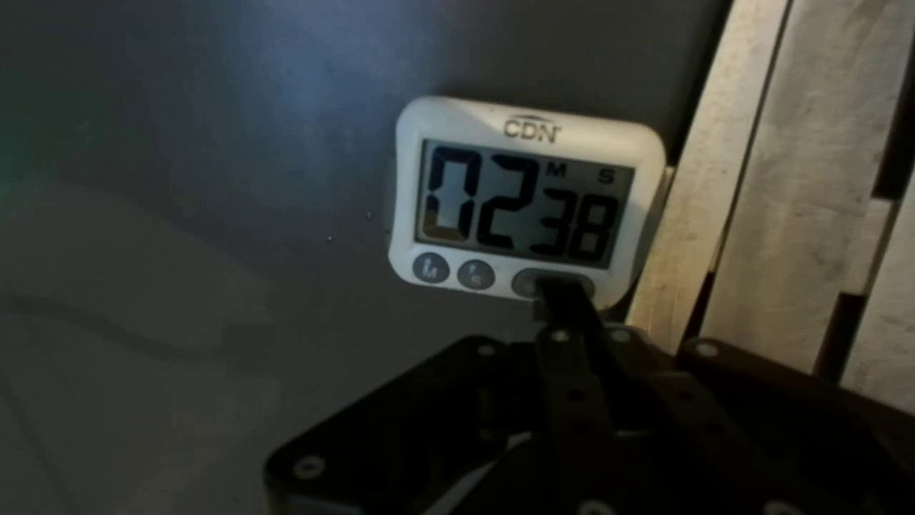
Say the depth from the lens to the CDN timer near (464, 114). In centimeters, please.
about 15 centimeters
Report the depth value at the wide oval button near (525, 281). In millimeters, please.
about 170 millimeters
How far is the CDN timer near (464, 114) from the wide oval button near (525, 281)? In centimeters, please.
about 6 centimeters
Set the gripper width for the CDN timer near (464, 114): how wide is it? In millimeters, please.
about 77 millimeters
